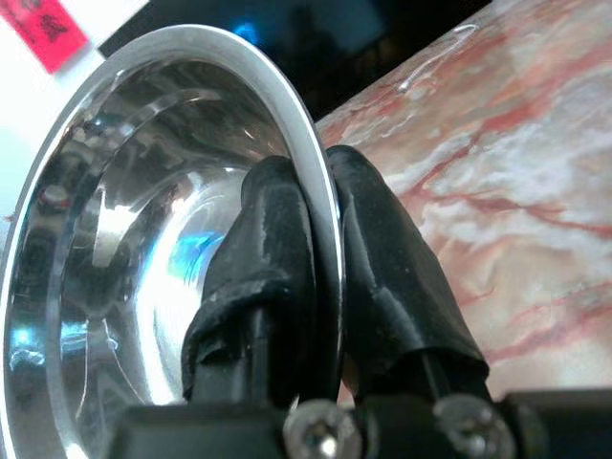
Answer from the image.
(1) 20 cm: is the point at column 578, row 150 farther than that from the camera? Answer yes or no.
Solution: Yes.
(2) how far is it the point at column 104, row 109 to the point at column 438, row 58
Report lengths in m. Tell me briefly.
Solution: The point at column 104, row 109 and the point at column 438, row 58 are 0.575 m apart.
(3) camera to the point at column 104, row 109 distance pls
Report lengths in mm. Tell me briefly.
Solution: From the lens, the point at column 104, row 109 is about 131 mm away.
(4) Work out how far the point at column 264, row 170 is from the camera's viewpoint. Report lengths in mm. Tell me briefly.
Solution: The distance from the camera to the point at column 264, row 170 is 75 mm.
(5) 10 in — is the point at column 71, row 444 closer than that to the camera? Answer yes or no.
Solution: Yes.
